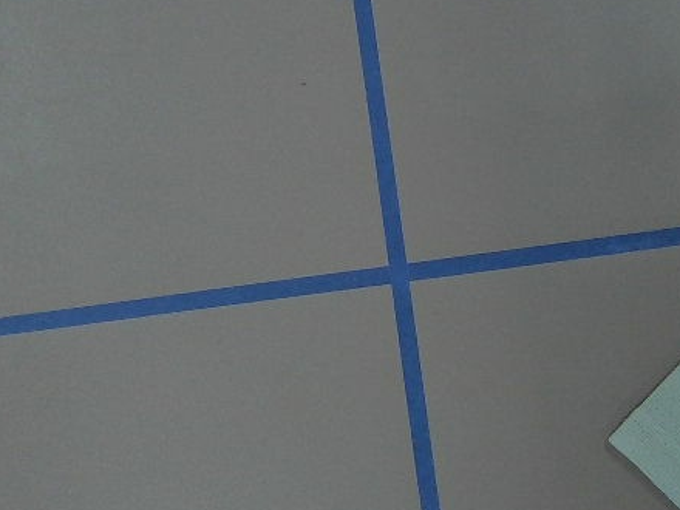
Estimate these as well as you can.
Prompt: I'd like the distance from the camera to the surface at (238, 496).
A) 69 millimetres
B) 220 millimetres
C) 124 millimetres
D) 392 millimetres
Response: D

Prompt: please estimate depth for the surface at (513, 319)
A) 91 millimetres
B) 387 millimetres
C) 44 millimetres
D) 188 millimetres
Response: B

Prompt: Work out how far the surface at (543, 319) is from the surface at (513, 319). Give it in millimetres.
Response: 16 millimetres

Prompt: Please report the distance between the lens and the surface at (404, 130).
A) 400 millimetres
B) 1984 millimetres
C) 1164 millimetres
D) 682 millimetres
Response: A

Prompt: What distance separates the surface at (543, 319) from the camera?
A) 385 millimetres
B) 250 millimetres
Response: A

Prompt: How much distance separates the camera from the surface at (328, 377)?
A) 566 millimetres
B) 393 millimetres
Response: B

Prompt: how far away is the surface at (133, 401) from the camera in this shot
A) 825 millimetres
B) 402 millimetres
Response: B

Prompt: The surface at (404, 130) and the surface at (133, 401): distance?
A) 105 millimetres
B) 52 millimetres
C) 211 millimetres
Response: C

